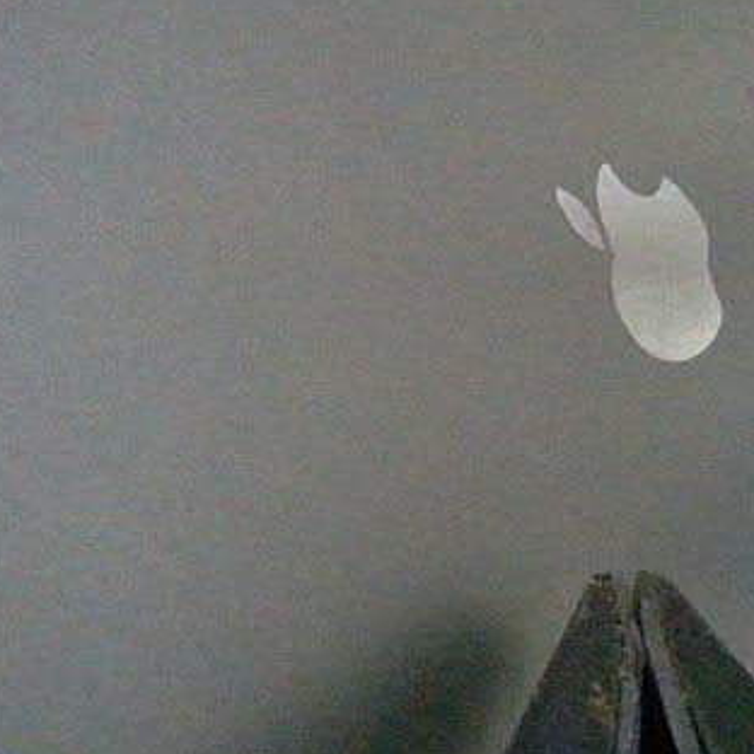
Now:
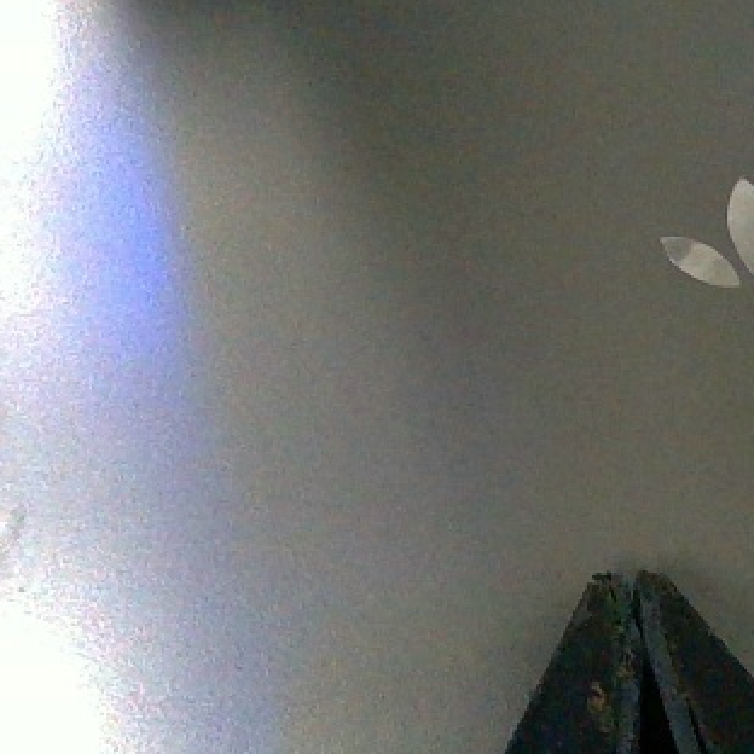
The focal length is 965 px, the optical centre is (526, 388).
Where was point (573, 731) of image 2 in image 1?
on the gripper
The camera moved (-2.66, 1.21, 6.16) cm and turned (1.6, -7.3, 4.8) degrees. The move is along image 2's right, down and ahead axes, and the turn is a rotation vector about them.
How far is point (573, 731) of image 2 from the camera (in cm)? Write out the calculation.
Match in image 1: it moves with the camera, so can't triangulate
Depth by eye ≈ 7.4 cm
